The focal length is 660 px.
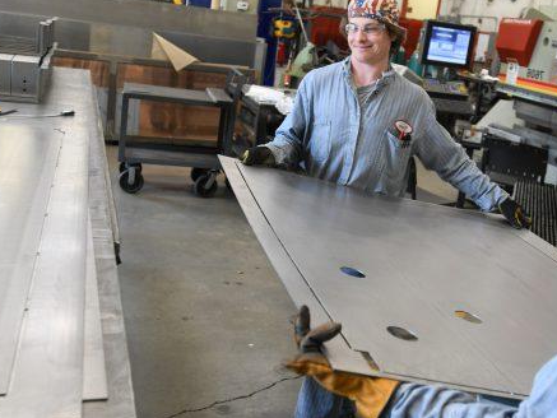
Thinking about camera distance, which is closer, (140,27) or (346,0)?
(140,27)

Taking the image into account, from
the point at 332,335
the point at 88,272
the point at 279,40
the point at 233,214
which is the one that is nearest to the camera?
the point at 332,335

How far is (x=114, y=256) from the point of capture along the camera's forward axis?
5.42 feet

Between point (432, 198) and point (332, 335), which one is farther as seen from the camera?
point (432, 198)

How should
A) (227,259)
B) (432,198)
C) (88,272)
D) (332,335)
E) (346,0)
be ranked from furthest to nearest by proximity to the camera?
(346,0)
(432,198)
(227,259)
(88,272)
(332,335)

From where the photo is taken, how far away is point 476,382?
118cm

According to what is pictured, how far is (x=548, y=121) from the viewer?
16.2 ft

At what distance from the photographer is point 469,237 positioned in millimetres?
2110

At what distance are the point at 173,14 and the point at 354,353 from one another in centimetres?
567

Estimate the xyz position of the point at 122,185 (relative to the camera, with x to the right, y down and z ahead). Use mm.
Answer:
(-1153, -180, 5112)

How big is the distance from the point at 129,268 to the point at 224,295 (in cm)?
59

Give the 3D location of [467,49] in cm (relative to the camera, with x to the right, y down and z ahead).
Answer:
(182, -155, 622)

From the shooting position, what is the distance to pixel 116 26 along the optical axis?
613 cm

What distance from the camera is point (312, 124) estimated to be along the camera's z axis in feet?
8.32

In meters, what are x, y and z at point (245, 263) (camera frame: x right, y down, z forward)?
(-0.19, 0.32, 4.01)

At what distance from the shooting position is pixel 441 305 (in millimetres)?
1535

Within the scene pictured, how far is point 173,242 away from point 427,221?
228 cm

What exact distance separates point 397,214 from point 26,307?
4.33ft

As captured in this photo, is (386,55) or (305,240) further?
(386,55)

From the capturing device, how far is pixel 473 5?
31.8 feet

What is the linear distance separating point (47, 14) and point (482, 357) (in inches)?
229

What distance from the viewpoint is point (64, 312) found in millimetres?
1233

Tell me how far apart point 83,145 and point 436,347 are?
5.57 feet
